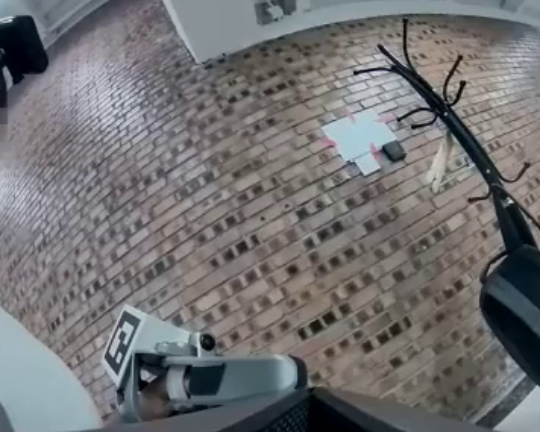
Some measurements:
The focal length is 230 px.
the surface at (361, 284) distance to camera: 81.2 cm
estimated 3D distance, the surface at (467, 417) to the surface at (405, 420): 124.6 cm
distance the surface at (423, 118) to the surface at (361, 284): 91.7 cm
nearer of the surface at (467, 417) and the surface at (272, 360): The surface at (272, 360)
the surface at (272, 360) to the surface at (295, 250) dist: 77.5 cm
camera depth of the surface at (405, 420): 5.0 cm
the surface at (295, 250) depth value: 89.8 cm
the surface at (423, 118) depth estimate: 102.1 cm
